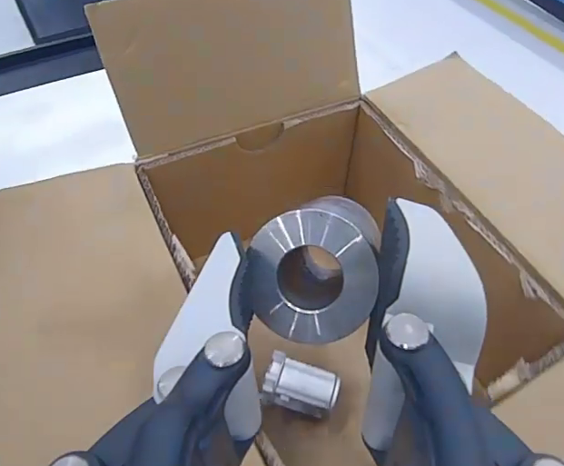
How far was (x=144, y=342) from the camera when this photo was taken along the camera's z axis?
279 millimetres

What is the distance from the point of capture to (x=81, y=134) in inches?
24.96

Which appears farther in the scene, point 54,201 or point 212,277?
point 54,201

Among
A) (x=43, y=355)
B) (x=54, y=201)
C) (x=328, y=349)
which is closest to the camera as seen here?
(x=43, y=355)

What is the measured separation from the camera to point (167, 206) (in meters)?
0.428

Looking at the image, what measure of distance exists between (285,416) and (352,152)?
27.7 centimetres

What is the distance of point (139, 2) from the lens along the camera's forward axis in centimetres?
33.0

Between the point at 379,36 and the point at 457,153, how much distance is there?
177.6 cm

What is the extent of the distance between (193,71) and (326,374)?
280 mm

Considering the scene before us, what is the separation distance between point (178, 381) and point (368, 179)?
413 mm

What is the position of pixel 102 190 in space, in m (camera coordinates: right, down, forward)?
(-0.139, -0.030, 0.355)

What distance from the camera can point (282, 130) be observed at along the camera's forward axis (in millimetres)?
430

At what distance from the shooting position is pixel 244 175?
44.8cm

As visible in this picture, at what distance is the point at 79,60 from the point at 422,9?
1.701 m

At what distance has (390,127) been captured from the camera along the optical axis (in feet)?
1.346

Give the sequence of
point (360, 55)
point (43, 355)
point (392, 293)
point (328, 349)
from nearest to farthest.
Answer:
point (392, 293) < point (43, 355) < point (328, 349) < point (360, 55)

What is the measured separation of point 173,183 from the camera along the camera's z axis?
0.412m

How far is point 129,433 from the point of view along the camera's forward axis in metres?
0.085

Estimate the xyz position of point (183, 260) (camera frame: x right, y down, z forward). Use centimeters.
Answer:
(-7.2, 2.3, 33.5)

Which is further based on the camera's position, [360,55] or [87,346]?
[360,55]

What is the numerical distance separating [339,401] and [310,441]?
4.3 centimetres

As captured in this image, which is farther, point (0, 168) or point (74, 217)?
point (0, 168)

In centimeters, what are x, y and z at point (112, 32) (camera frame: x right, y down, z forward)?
(-12.7, -14.7, 33.2)
